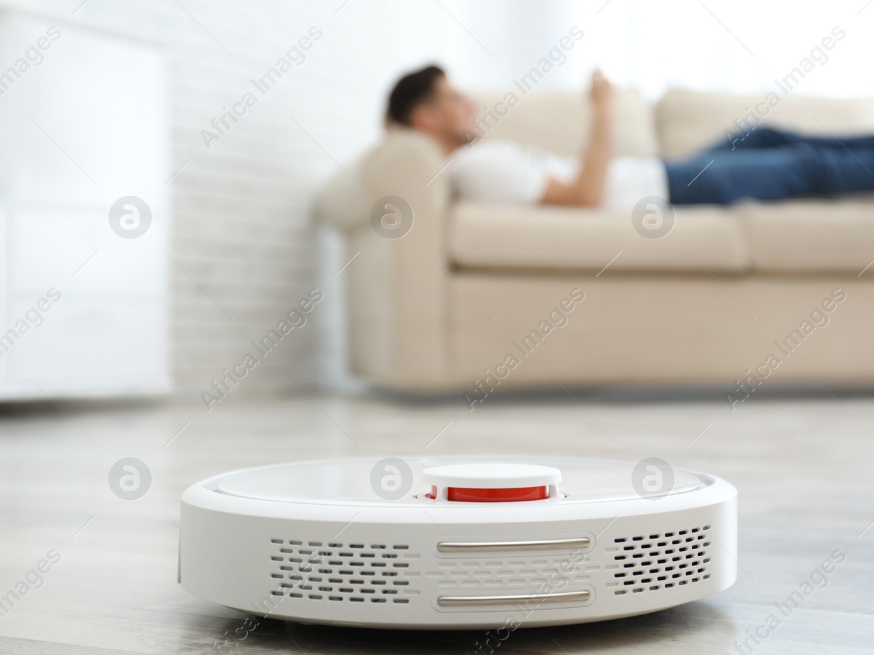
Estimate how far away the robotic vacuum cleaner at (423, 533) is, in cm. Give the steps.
Opposite edges: (180, 540), (736, 540)
True size ≈ 30.7 cm
Size in pixels = 736 - 180 = 556 px
Focal length ≈ 930 px
Distance from the camera = focal length · true size / size in pixels = 930 · 30.7 / 556 = 51.4 cm
